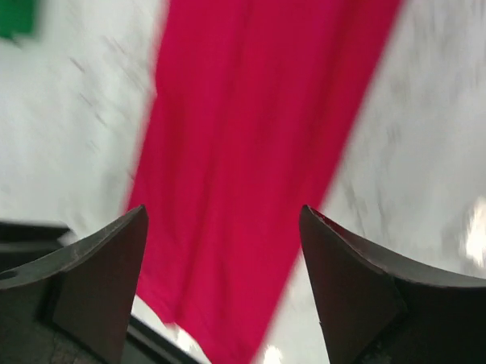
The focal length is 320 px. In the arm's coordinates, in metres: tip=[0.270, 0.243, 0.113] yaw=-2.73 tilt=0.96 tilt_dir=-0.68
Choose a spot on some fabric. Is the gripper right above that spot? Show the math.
Fabric: at (268, 59)
Spot straight below the gripper: (300, 192)
Error right in the image ~ -0.022 m
Error up in the image ~ 0.099 m
Image right, in the arm's axes = (cos(yaw), sin(yaw)) = (cos(-2.73), sin(-2.73)) = (-0.916, -0.400)
Image up, in the arm's axes = (-sin(yaw), cos(yaw)) = (0.400, -0.916)
Move = error right * image right + error up * image up = -0.022 * (-0.916, -0.400) + 0.099 * (0.400, -0.916) = (0.060, -0.082) m
New position = tip + move = (0.270, 0.243) + (0.060, -0.082) = (0.330, 0.161) m
Length of the move = sqrt(0.060**2 + (-0.082)**2) = 0.102 m
Lined up (within 0.02 m)? 0.102 >= 0.02, so no
